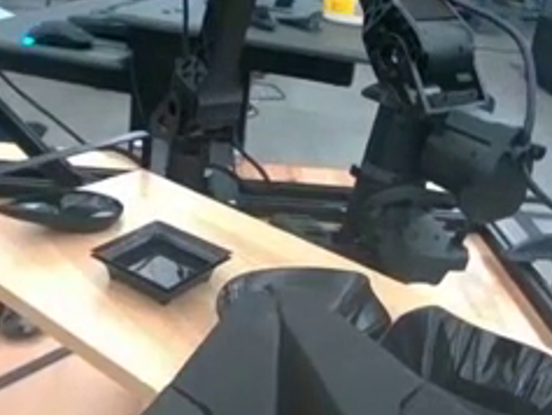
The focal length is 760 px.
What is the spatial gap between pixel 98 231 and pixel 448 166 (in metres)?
0.266

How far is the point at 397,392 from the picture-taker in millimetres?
75

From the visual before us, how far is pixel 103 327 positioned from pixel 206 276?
71 millimetres

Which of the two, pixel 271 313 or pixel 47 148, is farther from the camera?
pixel 47 148

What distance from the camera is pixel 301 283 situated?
42.8cm

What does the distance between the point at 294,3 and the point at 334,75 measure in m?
0.298

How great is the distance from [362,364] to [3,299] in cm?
39.3

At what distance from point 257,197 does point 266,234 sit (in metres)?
0.404

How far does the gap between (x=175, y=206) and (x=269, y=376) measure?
49.4cm

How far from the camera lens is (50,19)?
1389 millimetres

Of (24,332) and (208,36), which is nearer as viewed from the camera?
(24,332)

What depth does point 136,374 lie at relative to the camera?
1.236ft

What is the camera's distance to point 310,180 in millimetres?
1022

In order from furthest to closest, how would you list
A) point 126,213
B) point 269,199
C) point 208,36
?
point 269,199 > point 208,36 > point 126,213

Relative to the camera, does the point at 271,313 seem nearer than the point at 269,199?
Yes

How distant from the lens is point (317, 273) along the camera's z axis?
43.8 cm

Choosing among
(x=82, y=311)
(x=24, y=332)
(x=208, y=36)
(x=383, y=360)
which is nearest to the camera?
(x=383, y=360)

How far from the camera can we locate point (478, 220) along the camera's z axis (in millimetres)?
595

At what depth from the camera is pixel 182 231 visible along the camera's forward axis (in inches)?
19.29

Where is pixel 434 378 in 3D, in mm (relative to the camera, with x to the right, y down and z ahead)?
(79, 86, 392)

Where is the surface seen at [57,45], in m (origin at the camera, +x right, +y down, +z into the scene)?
(-0.389, -0.286, 1.301)

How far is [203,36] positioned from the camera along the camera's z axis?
2.668 feet

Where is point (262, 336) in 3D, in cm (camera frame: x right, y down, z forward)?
(-0.2, 1.5, 8.7)
